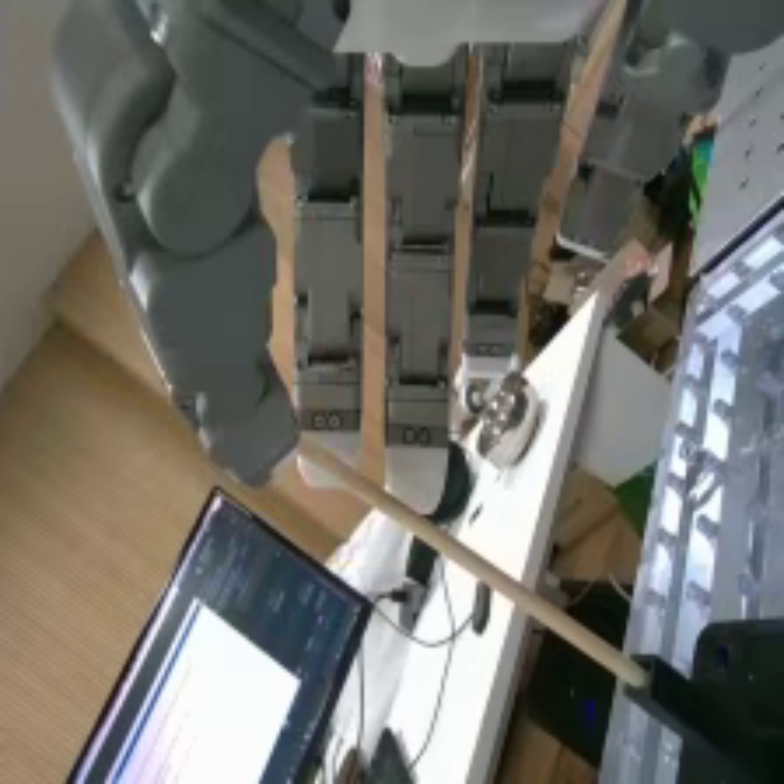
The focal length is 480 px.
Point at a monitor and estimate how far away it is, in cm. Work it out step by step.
Position in the image: (239, 670)
Edge pixels: (144, 635), (322, 725)
Apparent size = √((322 − 144)² + (725 − 635)²) = 199 px
Actual size ≈ 31.5 cm
Distance = focal length × actual size / apparent size = 480 × 31.5 / 199 = 76.0 cm
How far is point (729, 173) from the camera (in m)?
0.334
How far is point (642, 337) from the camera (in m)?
1.973
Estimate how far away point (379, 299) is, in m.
3.236
